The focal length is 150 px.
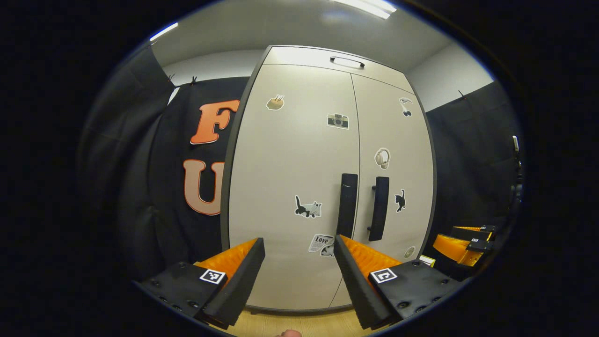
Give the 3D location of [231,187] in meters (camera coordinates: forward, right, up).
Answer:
(0.282, -0.136, -0.041)

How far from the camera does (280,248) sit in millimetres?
277

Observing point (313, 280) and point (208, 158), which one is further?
point (208, 158)

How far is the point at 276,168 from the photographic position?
0.967ft

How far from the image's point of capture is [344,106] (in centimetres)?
32.2

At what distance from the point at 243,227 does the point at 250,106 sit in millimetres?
302

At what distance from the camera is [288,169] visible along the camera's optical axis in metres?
0.297

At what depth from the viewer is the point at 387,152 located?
0.313 metres

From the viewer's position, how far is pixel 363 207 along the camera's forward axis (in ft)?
0.963

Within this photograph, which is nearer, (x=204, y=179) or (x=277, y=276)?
(x=277, y=276)

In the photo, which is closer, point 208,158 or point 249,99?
point 249,99

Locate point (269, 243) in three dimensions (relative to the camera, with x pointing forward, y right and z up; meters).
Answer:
(0.277, -0.060, -0.175)

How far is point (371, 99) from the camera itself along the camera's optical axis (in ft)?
1.063

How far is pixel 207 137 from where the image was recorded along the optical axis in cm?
73.7

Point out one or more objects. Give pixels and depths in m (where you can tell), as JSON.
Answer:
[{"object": "slim handle", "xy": [333, 59], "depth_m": 0.343}, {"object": "grey cat", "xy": [308, 208], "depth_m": 0.291}, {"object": "shoe cabinet", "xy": [299, 187], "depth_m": 0.295}, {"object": "wooden floor", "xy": [299, 323]}]

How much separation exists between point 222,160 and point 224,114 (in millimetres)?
321

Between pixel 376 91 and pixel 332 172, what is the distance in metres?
0.301

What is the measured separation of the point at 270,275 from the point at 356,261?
0.293 metres
